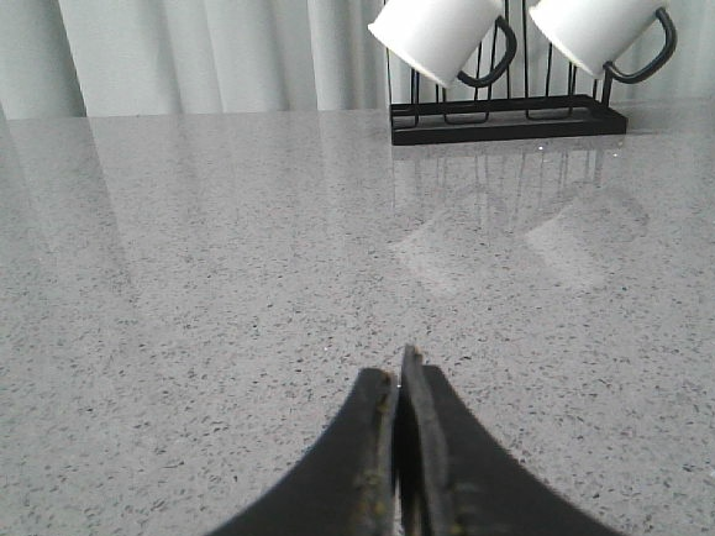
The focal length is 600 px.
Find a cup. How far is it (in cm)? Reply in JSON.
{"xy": [590, 31], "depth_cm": 52.2}
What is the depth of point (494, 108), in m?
0.700
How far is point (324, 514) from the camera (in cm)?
6.7
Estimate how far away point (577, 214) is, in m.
0.407
